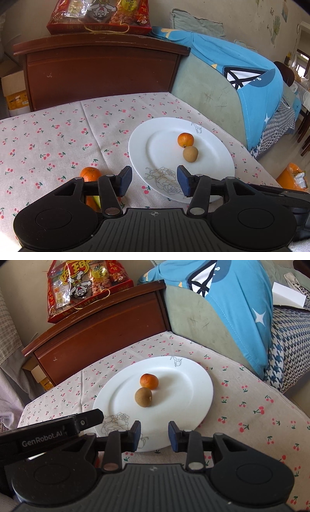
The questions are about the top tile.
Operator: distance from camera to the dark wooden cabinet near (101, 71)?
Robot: 322 mm.
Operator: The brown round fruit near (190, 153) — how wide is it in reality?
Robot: 27 mm.
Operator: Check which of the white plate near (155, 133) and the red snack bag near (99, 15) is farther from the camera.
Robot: The red snack bag.
